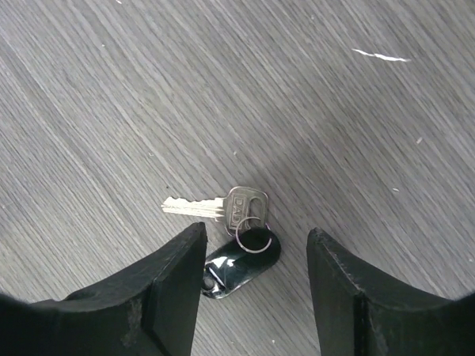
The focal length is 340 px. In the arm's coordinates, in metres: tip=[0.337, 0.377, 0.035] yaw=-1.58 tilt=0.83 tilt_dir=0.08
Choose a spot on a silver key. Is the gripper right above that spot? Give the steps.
Silver key: pixel (211, 206)
Going straight down, the gripper lands at: (258, 229)
Gap right in the image ≈ -0.023 m
Gap up in the image ≈ 0.010 m
Image right, in the arm's axes = (cos(yaw), sin(yaw)) = (cos(-1.58), sin(-1.58)) = (-0.009, -1.000)
Image up, in the arm's axes = (-sin(yaw), cos(yaw)) = (1.000, -0.009)
Move = gap right · image right + gap up · image up = -0.023 · (-0.009, -1.000) + 0.010 · (1.000, -0.009) = (0.010, 0.023) m
Goal = tip + move = (0.337, 0.377) + (0.010, 0.023) = (0.347, 0.400) m
Distance to move = √(0.010² + 0.023²) = 0.025 m
Lined up (within 0.02 m)? 0.025 ≥ 0.02, so no
